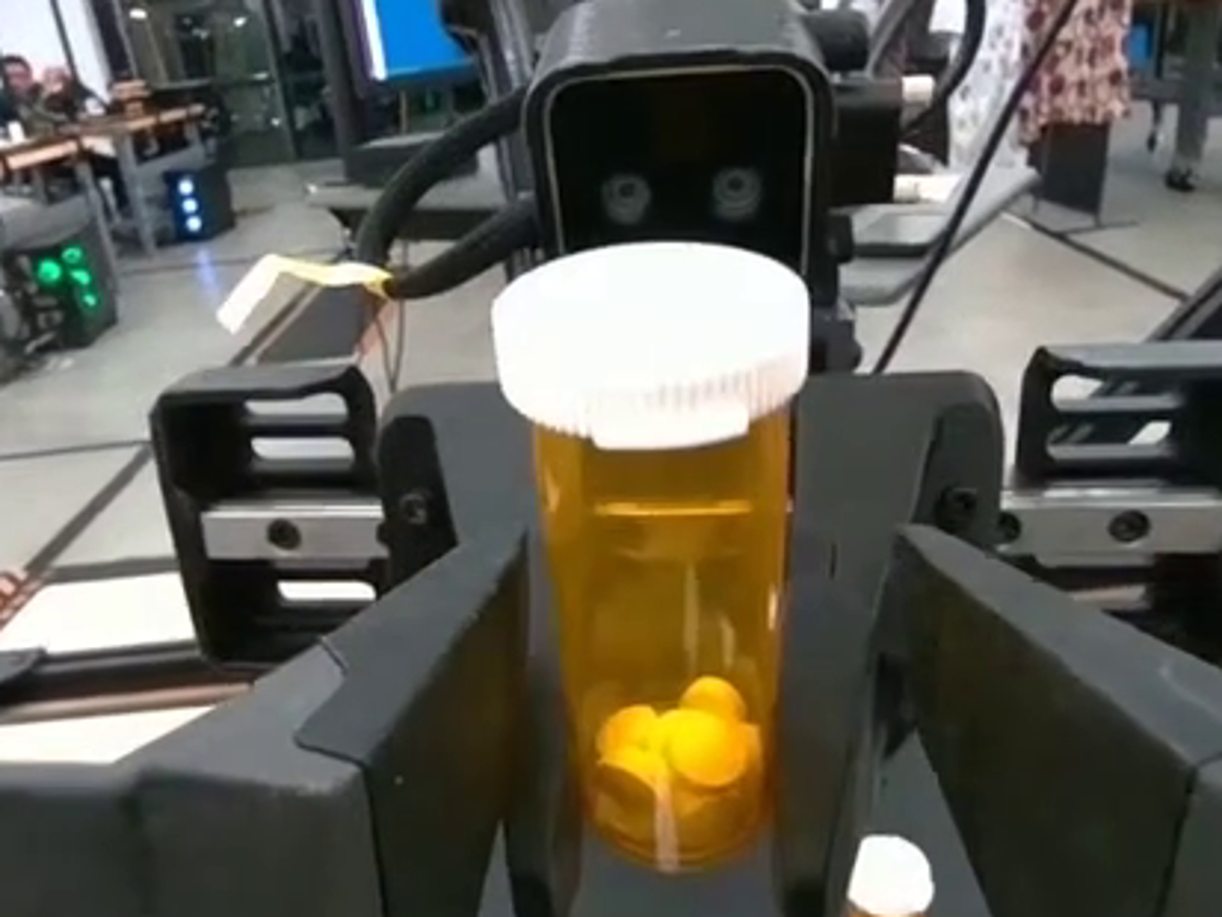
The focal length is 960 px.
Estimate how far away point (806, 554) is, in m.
0.12
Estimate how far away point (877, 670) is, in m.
0.10
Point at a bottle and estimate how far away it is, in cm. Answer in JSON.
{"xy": [649, 329], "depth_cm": 8.3}
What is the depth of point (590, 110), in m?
0.15
